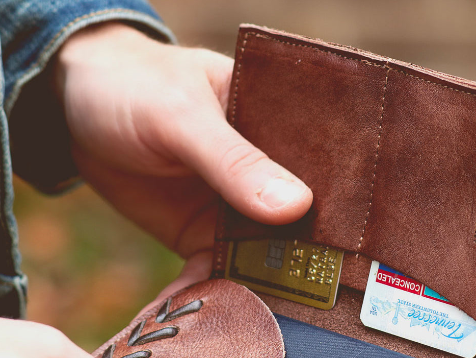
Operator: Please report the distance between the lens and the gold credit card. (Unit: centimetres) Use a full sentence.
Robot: The z-distance from the camera to the gold credit card is 48.1 cm.
